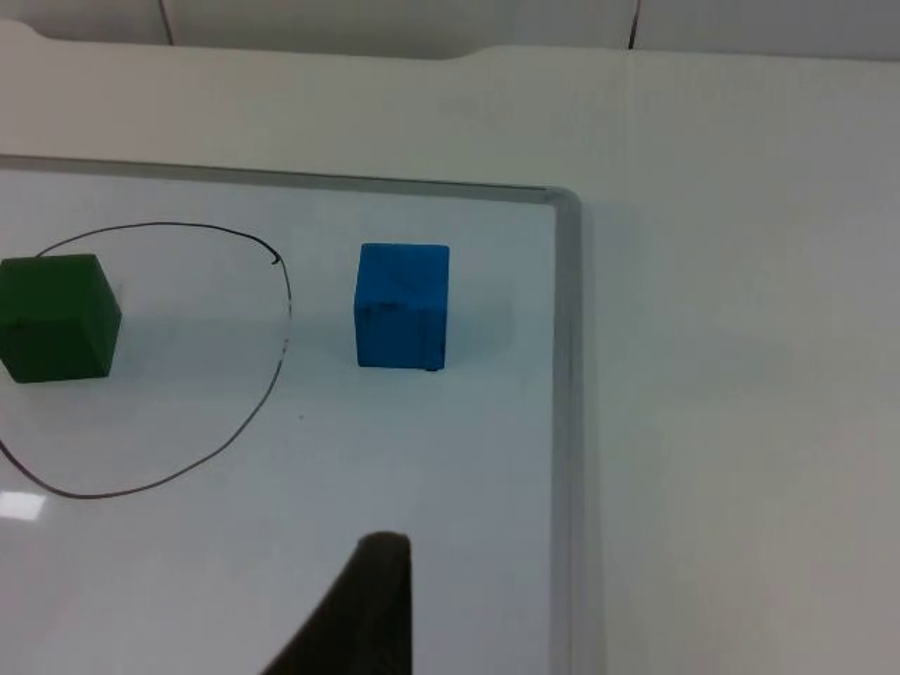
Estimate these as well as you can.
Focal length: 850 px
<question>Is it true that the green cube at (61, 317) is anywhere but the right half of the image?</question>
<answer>yes</answer>
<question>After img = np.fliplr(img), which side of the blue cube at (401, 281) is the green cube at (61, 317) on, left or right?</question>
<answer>right</answer>
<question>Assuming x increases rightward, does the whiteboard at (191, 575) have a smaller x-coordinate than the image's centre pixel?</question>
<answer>yes</answer>
